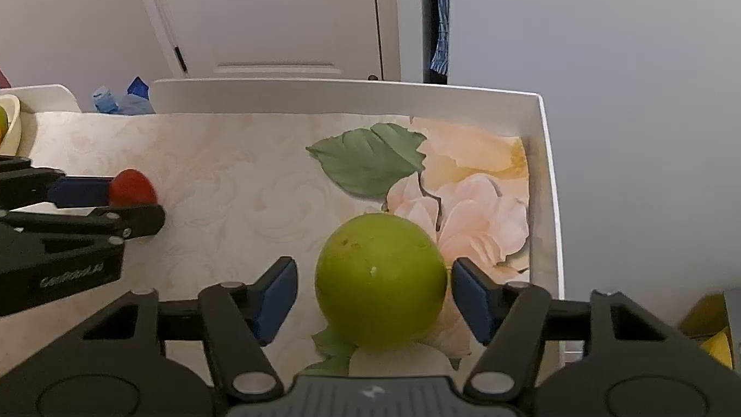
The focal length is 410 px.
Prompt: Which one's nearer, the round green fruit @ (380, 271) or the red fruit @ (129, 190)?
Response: the round green fruit

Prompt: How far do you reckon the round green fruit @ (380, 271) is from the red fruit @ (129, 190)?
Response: 6 in

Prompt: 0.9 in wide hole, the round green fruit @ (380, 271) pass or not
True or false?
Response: false

